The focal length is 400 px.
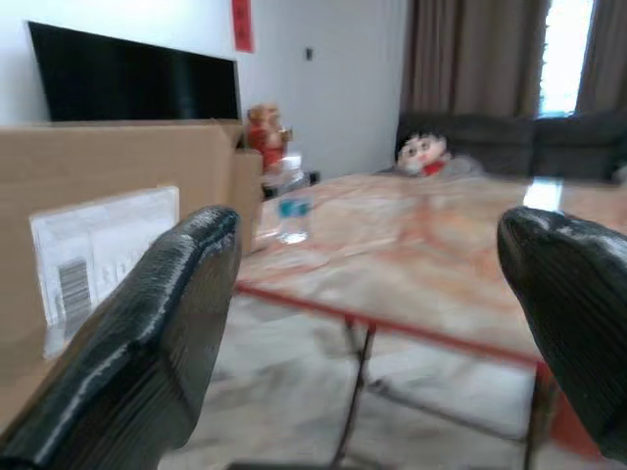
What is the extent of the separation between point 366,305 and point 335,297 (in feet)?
0.129

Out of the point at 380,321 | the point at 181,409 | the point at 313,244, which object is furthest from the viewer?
the point at 313,244

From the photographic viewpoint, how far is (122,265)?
223mm

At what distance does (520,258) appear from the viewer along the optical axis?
0.088 m

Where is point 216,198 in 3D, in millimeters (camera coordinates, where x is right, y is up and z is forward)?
(-67, 22, 274)

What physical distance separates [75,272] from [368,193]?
81.1 cm

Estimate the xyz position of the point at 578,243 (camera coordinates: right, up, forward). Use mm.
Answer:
(47, -2, 71)

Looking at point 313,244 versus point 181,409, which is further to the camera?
point 313,244

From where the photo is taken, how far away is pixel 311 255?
0.571m

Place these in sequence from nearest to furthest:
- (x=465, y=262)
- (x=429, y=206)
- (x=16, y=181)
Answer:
(x=16, y=181) → (x=465, y=262) → (x=429, y=206)

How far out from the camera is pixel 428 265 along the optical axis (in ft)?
1.696

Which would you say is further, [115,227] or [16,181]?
[115,227]

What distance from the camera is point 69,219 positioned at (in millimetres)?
194

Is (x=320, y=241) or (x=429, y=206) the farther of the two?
(x=429, y=206)

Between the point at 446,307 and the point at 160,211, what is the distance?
0.306 meters

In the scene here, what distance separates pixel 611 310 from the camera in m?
0.063

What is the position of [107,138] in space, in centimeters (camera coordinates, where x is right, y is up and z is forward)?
(-10.5, 4.6, 20.2)

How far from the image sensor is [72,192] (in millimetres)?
193

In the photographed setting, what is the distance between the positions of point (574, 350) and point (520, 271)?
0.020 m

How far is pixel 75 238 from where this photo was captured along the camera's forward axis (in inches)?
7.81

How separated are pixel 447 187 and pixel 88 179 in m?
0.913

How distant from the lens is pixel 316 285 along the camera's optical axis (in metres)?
0.478
